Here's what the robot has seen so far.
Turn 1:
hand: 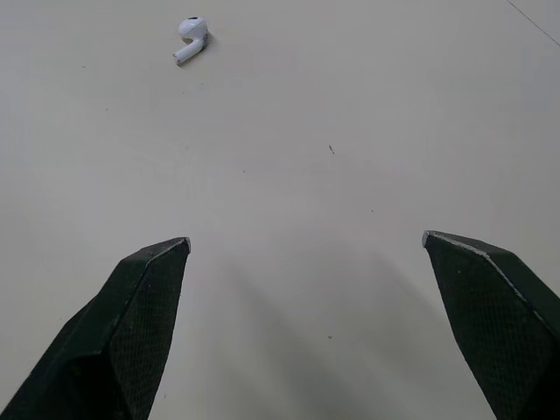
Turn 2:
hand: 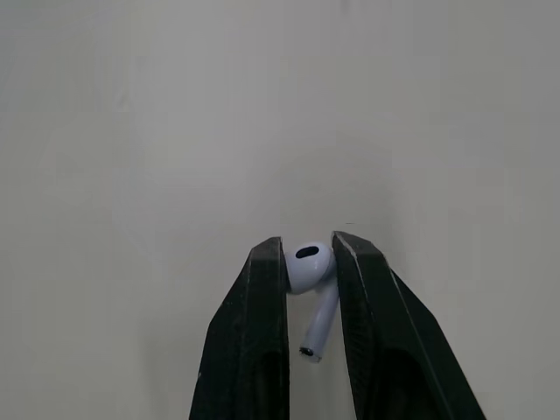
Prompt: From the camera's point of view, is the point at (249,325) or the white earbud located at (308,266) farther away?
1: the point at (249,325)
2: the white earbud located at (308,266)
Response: 2

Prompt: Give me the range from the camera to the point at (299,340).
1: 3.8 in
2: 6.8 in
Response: 1

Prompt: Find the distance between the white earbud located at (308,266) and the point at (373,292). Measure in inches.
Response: 1.0 in.

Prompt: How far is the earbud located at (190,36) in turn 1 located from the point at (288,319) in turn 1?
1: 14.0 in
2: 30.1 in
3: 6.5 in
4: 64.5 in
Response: 3

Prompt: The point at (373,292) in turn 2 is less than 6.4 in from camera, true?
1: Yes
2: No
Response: 1

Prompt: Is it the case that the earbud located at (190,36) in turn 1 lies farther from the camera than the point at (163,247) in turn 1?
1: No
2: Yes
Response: 2

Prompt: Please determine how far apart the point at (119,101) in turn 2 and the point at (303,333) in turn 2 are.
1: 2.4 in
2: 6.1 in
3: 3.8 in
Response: 3

